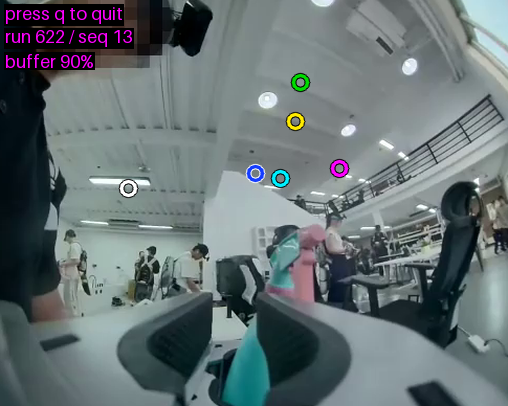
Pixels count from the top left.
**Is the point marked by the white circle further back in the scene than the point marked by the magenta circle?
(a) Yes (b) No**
b

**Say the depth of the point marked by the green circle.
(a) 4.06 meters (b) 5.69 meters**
a

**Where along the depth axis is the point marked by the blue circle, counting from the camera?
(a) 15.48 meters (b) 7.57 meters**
b

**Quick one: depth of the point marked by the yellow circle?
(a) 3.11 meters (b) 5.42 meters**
b

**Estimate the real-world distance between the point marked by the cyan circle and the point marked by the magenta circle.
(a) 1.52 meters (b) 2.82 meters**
b

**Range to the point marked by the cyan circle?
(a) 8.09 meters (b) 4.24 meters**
a

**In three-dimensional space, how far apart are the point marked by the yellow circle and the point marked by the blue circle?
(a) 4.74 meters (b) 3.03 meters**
b

